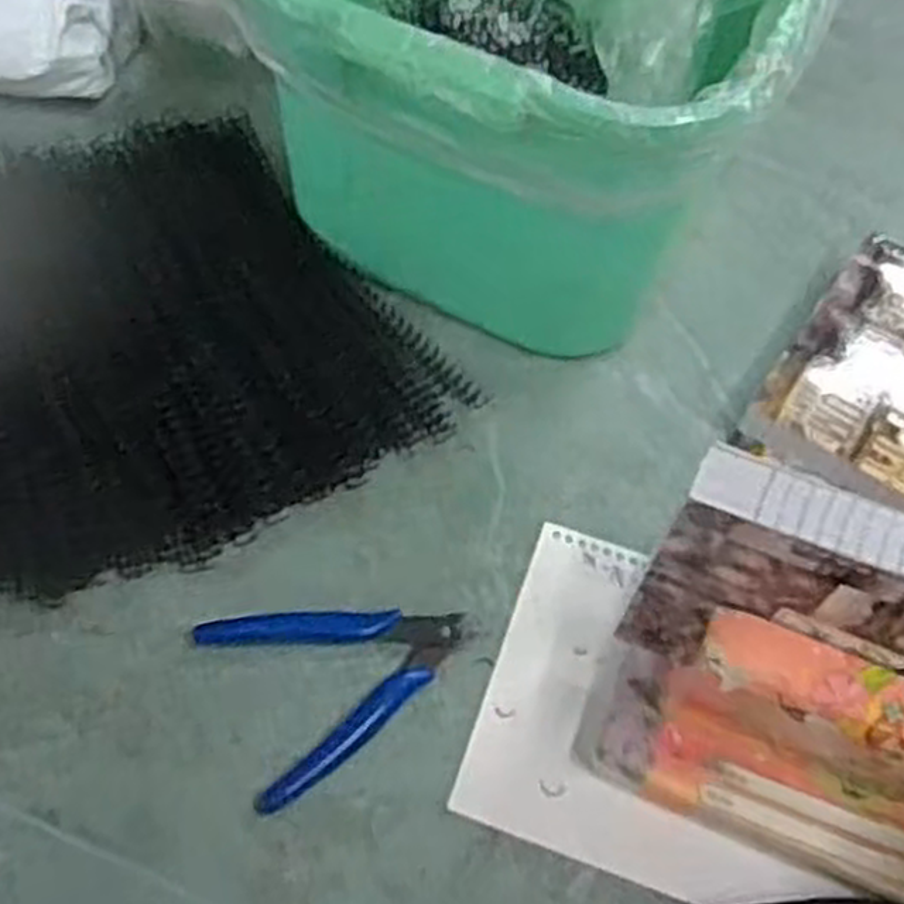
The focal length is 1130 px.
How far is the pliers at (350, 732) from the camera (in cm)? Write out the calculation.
Edges: (189, 636), (465, 636)
Actual size parallel to the image plane: about 12.3 cm
Apparent size = 465 - 189 = 276 px
Depth = focal length * actual size / apparent size = 1130 * 12.3 / 276 = 50.4 cm
